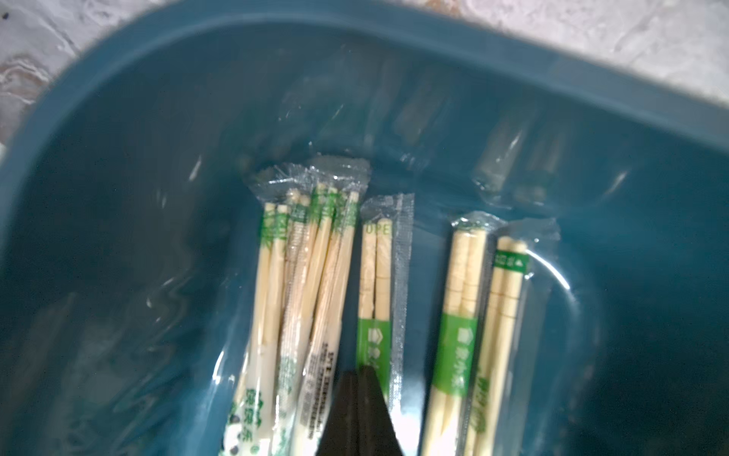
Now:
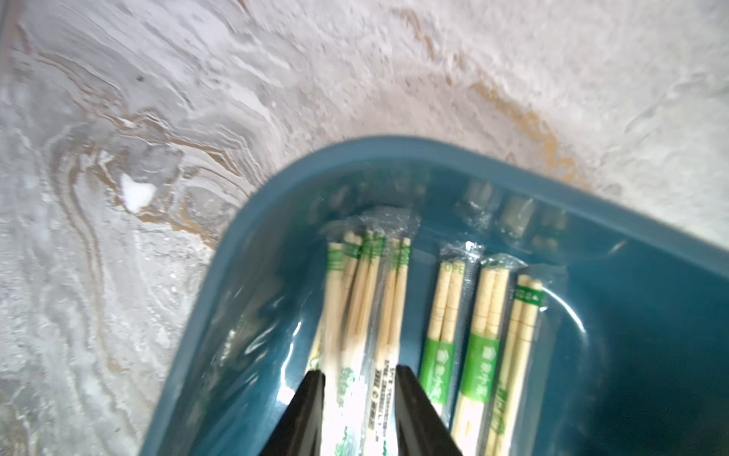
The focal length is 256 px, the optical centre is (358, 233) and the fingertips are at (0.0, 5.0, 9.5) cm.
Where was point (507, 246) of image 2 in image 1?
[483, 203]
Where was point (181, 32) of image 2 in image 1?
out of view
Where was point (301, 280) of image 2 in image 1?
[222, 258]
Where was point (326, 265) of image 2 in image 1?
[262, 233]
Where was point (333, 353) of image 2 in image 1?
[271, 343]
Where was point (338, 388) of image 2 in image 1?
[276, 382]
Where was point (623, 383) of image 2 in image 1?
[619, 353]
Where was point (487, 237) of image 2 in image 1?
[458, 193]
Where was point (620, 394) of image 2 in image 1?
[616, 367]
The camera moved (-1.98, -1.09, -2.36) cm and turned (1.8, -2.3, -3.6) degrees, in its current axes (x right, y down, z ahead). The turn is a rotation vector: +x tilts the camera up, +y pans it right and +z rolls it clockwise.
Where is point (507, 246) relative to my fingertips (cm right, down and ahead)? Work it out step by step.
In image 1: (483, 203)
Lens distortion: small, but non-square pixels can throw off triangulation
Depth by eye ≈ 11.3 cm
Right of the camera = (x − centre x) × depth ÷ focal length = (507 − 358) × 11.3 ÷ 256 = 6.6 cm
Down from the camera = (y − centre y) × depth ÷ focal length = (246 − 233) × 11.3 ÷ 256 = 0.6 cm
From the fingertips = (right, down, depth) − fingertips = (6.6, 0.6, 11.3) − (0.0, 5.0, 9.5) = (6.6, -4.4, 1.8) cm
Is that point where the fingertips would close? no
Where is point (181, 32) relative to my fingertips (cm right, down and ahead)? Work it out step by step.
In image 1: out of view, so can't triangulate
Depth by eye ≈ 13.5 cm
Right of the camera ≈ -9.3 cm
Down from the camera ≈ -9.9 cm
From the fingertips = (right, down, depth) − fingertips = (-9.3, -9.9, 13.5) − (0.0, 5.0, 9.5) = (-9.3, -14.9, 4.0) cm
Is that point where the fingertips would close? no
